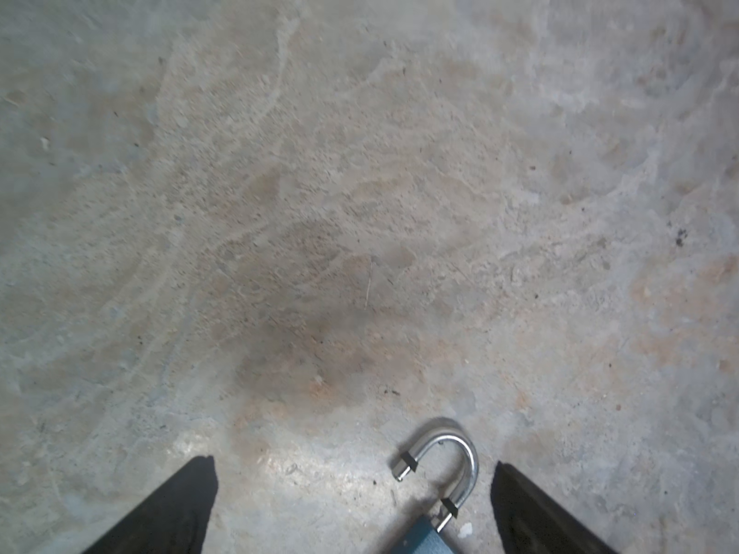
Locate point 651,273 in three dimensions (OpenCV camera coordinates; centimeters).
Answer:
(17.8, -0.2, 20.6)

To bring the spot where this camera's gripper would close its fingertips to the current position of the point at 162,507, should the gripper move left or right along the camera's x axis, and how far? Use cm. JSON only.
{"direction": "left", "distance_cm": 4.2}

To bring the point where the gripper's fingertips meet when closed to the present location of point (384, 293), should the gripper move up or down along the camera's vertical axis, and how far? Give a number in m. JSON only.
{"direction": "up", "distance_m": 0.047}

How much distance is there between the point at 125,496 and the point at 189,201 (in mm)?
130

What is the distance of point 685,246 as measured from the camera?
0.214 metres

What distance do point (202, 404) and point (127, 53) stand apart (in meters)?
0.156

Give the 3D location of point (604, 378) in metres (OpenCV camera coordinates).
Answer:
(0.143, 0.058, 0.194)

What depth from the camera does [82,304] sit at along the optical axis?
13.1 centimetres

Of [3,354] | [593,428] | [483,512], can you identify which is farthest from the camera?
[593,428]

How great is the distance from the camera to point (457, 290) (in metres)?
0.174

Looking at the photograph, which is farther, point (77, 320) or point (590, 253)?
point (590, 253)

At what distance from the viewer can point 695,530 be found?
0.203 meters

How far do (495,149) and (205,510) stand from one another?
0.667 feet

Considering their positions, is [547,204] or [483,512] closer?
[483,512]

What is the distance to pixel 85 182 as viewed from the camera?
0.441 ft

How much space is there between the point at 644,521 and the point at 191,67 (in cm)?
35.2

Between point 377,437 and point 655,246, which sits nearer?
point 377,437

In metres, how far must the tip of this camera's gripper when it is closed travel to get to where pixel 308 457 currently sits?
0.070

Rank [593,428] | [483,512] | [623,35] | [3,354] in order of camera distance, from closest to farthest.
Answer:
1. [3,354]
2. [483,512]
3. [593,428]
4. [623,35]

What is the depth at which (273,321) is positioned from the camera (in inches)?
5.89

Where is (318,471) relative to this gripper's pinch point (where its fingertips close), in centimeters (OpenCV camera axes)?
(-2.0, 3.6, 5.9)

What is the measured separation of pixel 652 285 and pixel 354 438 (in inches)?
8.15

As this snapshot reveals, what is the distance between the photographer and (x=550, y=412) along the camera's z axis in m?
0.183

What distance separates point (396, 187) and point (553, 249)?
10.1cm

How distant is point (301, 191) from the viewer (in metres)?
0.157

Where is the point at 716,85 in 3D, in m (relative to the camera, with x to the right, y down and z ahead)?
(0.229, -0.118, 0.227)

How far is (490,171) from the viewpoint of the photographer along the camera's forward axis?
0.602ft
